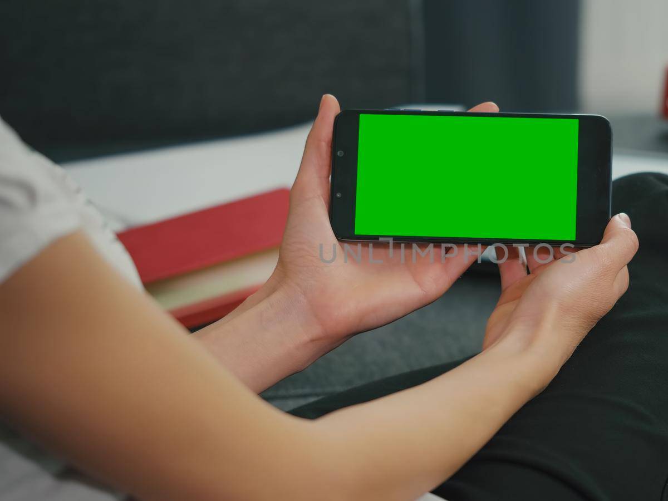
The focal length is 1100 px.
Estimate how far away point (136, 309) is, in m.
0.391
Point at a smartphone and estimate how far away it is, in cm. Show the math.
Location: (470, 176)
Endpoints: (333, 174), (611, 179)
Size in pixels = √((611 − 333)² + (179 − 174)²) = 278 px
Real size ≈ 15.1 cm
Distance = focal length × real size ÷ size in pixels = 1100 × 15.1 ÷ 278 = 59.7 cm
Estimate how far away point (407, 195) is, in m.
0.600
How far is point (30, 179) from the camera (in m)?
0.378
